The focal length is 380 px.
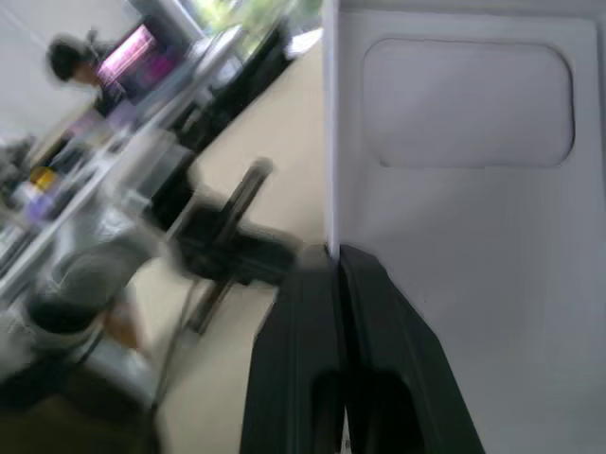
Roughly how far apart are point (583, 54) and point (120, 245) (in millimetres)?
296

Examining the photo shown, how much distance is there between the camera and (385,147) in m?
0.12

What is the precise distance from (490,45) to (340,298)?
11.2cm

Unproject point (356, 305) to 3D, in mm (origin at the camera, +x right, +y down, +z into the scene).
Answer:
(11, 14, 69)

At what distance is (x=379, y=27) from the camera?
4.92 inches

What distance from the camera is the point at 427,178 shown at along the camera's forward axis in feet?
0.40

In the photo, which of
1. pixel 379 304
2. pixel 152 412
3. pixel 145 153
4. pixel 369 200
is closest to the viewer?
pixel 379 304

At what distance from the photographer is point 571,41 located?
13.5 centimetres

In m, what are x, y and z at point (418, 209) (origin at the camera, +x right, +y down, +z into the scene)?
(0.038, -0.005, 0.119)

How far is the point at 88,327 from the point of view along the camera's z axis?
1.037 ft

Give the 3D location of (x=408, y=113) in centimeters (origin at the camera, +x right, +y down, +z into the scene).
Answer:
(3.6, -3.7, 12.3)

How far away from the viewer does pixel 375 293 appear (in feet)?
0.23

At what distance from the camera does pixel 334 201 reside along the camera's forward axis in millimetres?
95

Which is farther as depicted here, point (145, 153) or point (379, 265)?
point (145, 153)

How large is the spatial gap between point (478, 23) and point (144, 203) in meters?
0.20

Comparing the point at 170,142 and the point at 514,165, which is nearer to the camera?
the point at 514,165

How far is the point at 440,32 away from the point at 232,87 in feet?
2.32

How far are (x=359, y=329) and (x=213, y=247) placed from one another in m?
0.19

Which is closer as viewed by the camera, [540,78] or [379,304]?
[379,304]

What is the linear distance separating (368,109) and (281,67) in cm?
77.1

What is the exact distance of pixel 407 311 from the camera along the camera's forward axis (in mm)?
68

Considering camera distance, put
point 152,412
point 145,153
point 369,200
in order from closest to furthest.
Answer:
point 369,200, point 145,153, point 152,412

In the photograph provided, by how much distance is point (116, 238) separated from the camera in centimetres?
28.4
